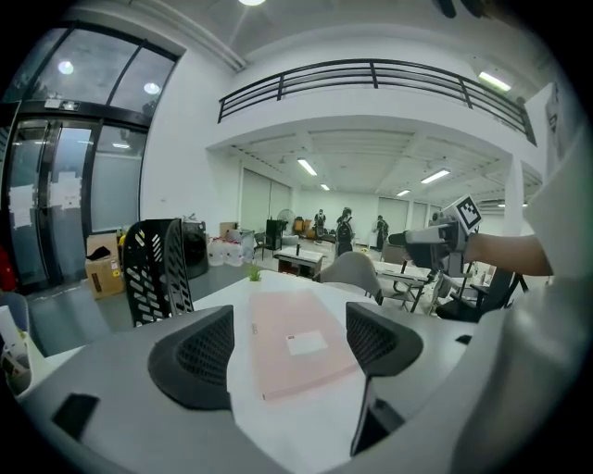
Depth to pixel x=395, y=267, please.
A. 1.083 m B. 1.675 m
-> B.
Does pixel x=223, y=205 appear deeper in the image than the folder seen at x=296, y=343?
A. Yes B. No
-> A.
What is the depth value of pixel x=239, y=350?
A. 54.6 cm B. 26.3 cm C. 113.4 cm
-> B.
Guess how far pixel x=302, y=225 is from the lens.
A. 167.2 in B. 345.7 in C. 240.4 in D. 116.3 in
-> C.
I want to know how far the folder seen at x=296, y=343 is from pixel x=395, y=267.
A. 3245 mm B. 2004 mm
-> B.
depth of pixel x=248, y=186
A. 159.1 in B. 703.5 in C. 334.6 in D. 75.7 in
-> A.
